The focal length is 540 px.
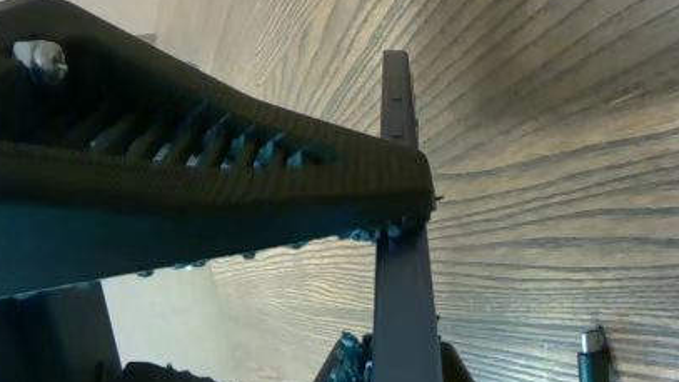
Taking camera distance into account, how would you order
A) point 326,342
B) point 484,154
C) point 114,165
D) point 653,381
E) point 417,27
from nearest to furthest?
point 114,165 → point 653,381 → point 484,154 → point 417,27 → point 326,342

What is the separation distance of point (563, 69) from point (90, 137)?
0.144m

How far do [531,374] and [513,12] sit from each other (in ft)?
0.493

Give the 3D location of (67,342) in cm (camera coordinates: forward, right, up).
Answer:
(12.8, -5.9, -3.3)

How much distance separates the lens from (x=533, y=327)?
0.715 feet

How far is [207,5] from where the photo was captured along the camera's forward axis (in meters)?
0.577

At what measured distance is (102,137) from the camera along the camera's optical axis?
9.1cm

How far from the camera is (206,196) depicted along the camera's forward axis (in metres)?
0.069

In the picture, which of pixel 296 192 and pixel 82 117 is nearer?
pixel 296 192

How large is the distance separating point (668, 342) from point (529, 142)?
3.21 inches

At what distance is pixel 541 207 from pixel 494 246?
37 millimetres

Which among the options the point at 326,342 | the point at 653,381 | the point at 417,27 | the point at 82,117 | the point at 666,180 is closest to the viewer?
the point at 82,117

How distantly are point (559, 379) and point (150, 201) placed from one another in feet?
0.645

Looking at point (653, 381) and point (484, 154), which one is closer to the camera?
point (653, 381)

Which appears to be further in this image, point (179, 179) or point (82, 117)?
point (82, 117)

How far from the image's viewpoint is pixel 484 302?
0.805 ft

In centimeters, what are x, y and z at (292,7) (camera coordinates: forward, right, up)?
(36.9, -3.1, 12.5)

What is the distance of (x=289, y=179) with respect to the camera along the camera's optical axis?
0.075 metres

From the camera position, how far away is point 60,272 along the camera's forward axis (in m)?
0.065

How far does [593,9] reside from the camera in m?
0.156

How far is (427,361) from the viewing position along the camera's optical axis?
6.9 cm

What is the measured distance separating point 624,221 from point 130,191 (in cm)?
15.2

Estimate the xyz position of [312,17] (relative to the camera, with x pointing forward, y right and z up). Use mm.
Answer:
(345, -16, 110)
